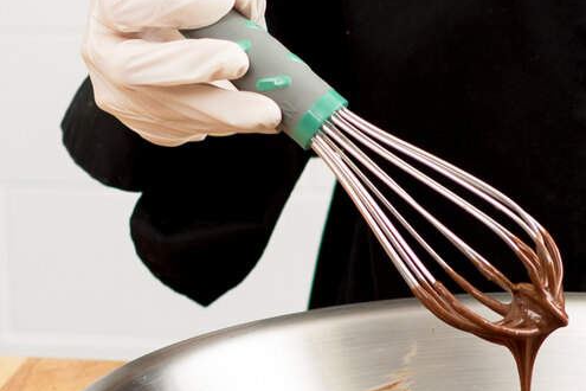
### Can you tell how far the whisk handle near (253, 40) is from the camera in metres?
0.732 m

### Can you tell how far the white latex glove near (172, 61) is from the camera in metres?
0.730 m

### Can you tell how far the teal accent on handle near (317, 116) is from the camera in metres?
0.716 m

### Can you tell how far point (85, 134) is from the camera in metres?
0.938 m

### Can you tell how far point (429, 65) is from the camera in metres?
0.952 m

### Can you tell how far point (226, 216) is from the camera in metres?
0.988 m

